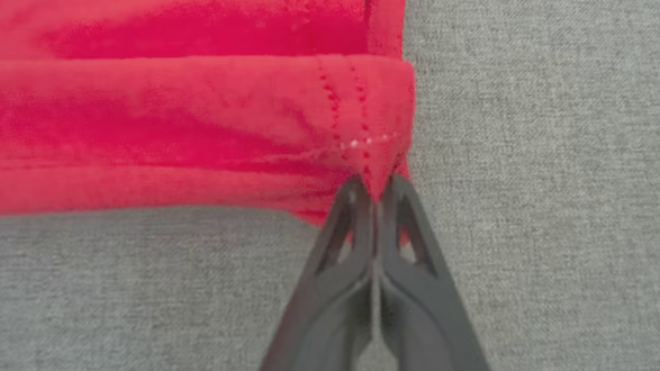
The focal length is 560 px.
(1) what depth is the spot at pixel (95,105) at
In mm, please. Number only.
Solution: 132
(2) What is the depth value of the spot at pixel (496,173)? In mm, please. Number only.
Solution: 138
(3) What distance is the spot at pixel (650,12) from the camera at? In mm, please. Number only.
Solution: 148
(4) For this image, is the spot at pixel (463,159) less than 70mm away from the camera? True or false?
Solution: false
